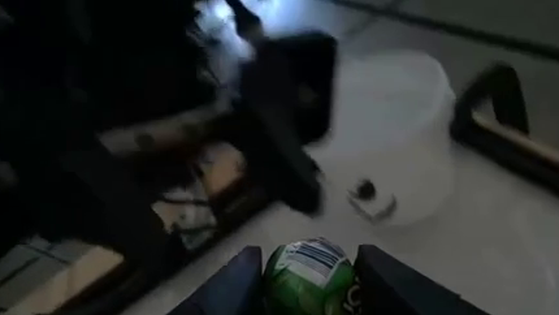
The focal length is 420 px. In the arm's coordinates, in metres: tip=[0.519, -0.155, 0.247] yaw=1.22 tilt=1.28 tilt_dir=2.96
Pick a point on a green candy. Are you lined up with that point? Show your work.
Green candy: pixel (311, 283)
Going straight down, the gripper lands at: (312, 261)
Error right in the picture ~ 0.003 m
Error up in the picture ~ -0.013 m
Picture right, in the arm's axes = (cos(yaw), sin(yaw)) = (cos(1.22), sin(1.22)) = (0.344, 0.939)
Picture up, in the arm's axes = (-sin(yaw), cos(yaw)) = (-0.939, 0.344)
Move = error right * picture right + error up * picture up = 0.003 * (0.344, 0.939) + (-0.013) * (-0.939, 0.344) = (0.013, -0.002) m
Target = tip + move = (0.519, -0.155) + (0.013, -0.002) = (0.532, -0.157) m
Length of the move = sqrt(0.013**2 + (-0.002)**2) = 0.013 m
Lined up (within 0.02 m)? 0.013 < 0.02, so yes
